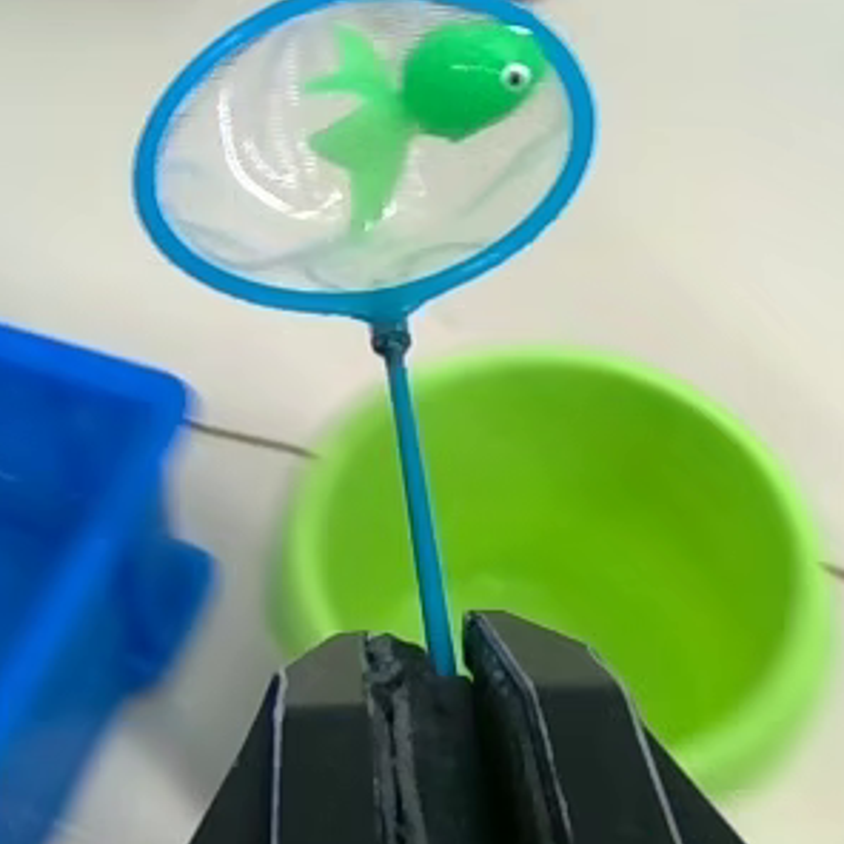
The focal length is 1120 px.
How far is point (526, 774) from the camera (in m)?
0.068
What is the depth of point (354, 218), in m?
0.179
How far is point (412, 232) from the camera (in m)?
0.177
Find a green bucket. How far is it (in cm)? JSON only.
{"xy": [611, 511], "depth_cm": 28.2}
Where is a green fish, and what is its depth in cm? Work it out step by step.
Position in the image: (471, 72)
Edge pixels: (318, 155), (485, 21)
Span in the image = sqrt((485 - 318)^2 + (155 - 21)^2) = 214 px
True span: about 3.4 cm
Distance from the camera = focal length * true span / span in the image = 1120 * 3.4 / 214 = 17.8 cm
